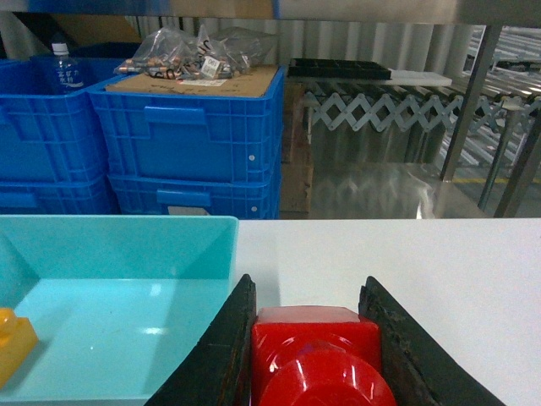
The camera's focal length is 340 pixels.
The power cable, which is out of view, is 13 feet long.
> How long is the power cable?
The power cable is 13 feet long.
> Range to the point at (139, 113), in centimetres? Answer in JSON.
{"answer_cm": 59.1}
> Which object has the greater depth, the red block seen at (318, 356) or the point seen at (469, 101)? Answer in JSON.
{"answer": "point seen at (469, 101)"}
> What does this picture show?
A black gripper holds a shiny red object over a white table with a light teal bin on the left, and blue crates and a folding metal lattice stand behind.
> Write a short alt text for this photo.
A gripper with a red object above a white work table in front of stacked blue crates.
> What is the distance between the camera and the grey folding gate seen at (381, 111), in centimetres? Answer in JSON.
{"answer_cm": 153.2}
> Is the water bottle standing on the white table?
No, it's in the background by the blue crates.
